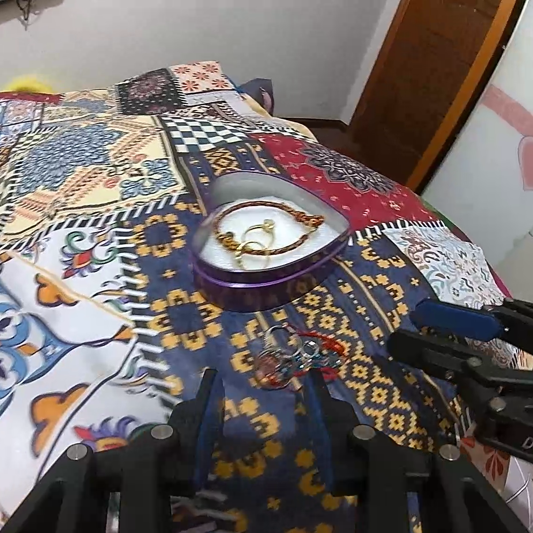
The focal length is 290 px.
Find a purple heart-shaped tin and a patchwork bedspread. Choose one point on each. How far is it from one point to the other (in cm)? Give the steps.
Purple heart-shaped tin: at (263, 283), depth ≈ 15.3 cm
Patchwork bedspread: at (27, 283), depth ≈ 14.2 cm
Difference across the image ≈ 15.4 cm
Depth difference = 15.3 - 14.2 = 1.1 cm
Total distance = √(difference across the image² + depth difference²) = √(15.4² + 1.1²) = 15.4 cm
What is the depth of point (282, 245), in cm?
17.2
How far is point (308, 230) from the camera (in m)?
0.180
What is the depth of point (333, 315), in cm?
17.5
